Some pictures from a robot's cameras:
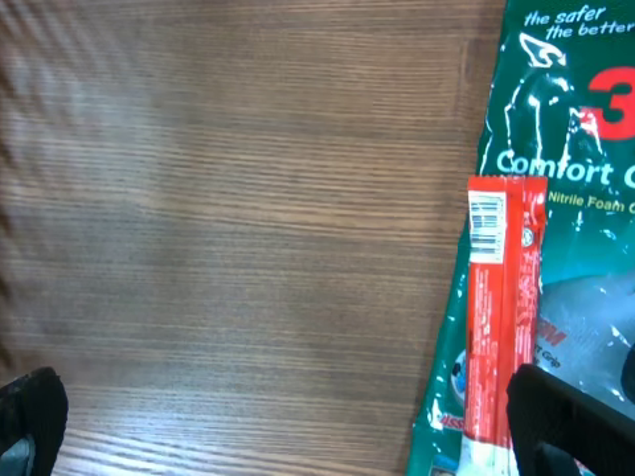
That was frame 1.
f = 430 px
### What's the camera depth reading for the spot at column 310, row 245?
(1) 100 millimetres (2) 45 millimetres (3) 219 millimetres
3

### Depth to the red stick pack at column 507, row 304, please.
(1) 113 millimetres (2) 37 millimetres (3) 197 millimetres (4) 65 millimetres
3

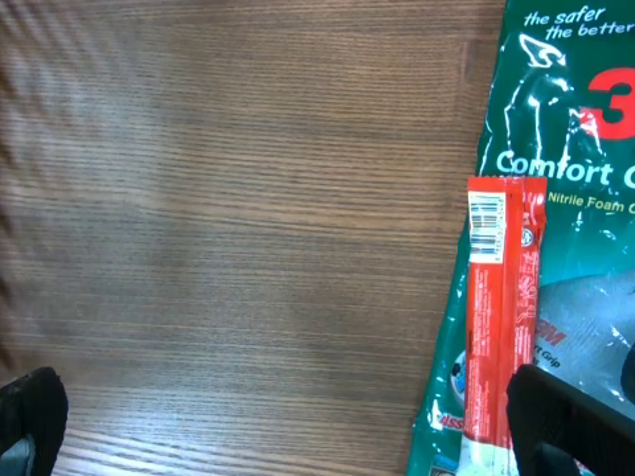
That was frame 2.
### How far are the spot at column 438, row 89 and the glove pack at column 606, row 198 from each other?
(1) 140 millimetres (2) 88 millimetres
2

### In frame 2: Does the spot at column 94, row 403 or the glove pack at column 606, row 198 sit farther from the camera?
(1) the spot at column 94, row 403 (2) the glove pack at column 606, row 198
1

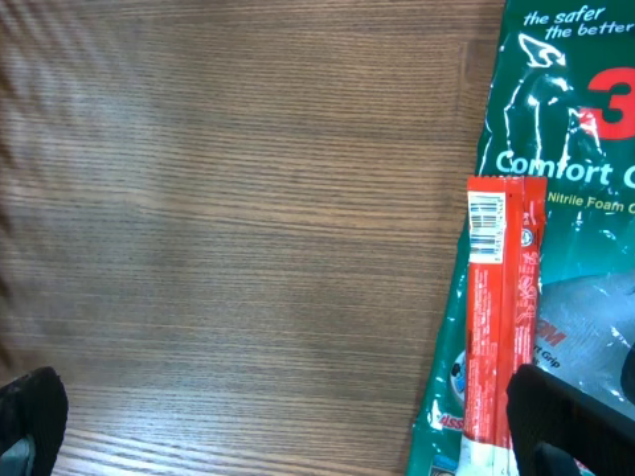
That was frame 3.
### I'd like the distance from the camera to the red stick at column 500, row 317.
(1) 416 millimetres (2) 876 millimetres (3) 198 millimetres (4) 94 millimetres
3

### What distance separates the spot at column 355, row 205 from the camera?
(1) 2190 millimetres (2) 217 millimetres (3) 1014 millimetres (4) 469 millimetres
2

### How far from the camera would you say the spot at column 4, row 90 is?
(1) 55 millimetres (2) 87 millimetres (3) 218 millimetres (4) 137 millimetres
3

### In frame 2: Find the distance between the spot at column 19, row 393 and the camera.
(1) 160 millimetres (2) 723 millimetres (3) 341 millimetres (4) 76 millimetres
4

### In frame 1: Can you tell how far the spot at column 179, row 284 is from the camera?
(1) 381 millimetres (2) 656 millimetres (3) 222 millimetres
3

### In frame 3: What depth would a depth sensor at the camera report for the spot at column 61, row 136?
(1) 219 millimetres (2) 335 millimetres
1

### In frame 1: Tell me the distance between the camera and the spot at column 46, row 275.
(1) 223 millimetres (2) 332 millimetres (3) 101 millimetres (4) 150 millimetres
1

